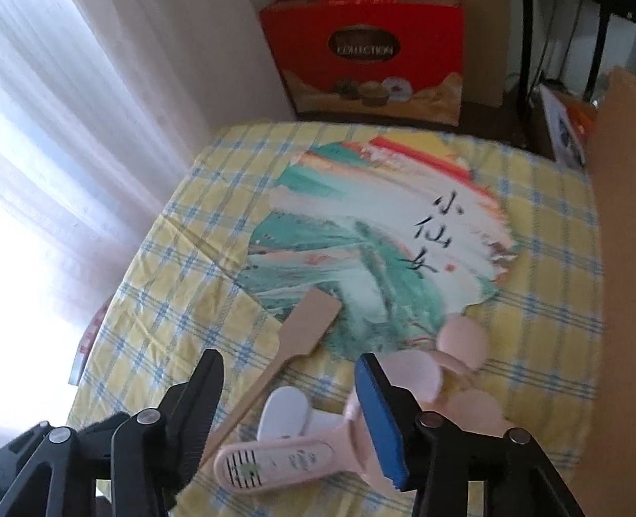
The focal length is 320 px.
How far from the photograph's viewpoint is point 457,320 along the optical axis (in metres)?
0.174

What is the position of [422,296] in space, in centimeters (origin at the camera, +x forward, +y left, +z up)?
(19.1, -6.6, -2.3)

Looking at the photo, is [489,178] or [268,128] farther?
[268,128]

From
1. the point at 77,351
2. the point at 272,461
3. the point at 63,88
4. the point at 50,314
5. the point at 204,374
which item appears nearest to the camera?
the point at 204,374

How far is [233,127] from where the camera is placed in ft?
1.106

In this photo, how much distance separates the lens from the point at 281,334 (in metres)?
0.196

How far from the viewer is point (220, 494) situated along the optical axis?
0.499ft

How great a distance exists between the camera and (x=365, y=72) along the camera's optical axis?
1.544 feet

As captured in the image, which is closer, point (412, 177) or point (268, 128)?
point (412, 177)

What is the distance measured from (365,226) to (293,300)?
0.242 ft

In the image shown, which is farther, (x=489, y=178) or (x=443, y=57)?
(x=443, y=57)

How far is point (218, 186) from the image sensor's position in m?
0.287

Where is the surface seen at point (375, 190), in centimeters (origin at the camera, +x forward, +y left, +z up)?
(23.8, -4.5, 5.2)

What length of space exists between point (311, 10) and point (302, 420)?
53.0 cm

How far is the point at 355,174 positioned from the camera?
251mm

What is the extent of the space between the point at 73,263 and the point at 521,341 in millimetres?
527

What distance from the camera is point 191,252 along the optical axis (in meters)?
0.255

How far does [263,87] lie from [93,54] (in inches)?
9.93

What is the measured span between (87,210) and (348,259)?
35.2 cm

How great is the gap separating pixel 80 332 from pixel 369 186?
48.4 cm

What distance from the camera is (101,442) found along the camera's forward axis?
0.193 feet

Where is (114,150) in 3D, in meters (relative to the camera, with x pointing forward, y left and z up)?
(0.297, 0.233, 0.131)

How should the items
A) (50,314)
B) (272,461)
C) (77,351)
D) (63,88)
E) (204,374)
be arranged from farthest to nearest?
(77,351)
(50,314)
(63,88)
(272,461)
(204,374)
